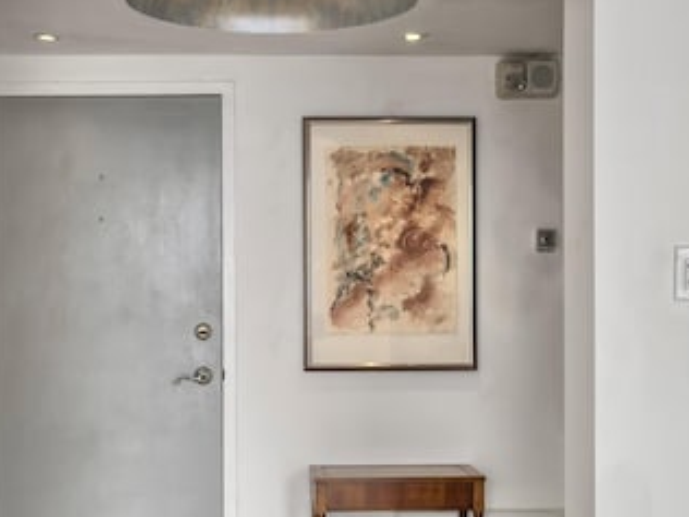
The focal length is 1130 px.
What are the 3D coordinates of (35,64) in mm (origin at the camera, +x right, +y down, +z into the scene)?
(-1185, -744, 4349)

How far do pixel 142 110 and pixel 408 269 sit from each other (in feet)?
3.94

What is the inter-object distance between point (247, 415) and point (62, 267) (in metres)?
0.92

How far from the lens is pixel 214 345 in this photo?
4.38m

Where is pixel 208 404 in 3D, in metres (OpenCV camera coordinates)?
(-0.53, 0.57, 4.36)

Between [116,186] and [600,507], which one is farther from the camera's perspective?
[116,186]

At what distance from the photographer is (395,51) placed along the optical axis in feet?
14.5

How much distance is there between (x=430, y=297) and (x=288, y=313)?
0.55 m

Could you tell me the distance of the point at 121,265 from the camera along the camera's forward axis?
438cm

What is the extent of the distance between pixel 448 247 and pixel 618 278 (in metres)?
1.88

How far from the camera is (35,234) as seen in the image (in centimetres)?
435

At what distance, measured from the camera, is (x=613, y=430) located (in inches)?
100

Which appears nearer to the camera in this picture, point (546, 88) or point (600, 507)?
point (600, 507)

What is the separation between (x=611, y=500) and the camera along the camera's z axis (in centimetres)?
254

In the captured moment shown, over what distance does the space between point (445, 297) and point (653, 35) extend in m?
1.95

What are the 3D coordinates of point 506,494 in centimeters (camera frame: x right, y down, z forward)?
(63, 92, 443)

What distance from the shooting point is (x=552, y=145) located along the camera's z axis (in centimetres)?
455

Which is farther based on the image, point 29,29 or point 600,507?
point 29,29

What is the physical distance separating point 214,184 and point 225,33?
0.61 m

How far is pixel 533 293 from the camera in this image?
450 cm

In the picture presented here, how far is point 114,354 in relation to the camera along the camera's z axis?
14.3 feet
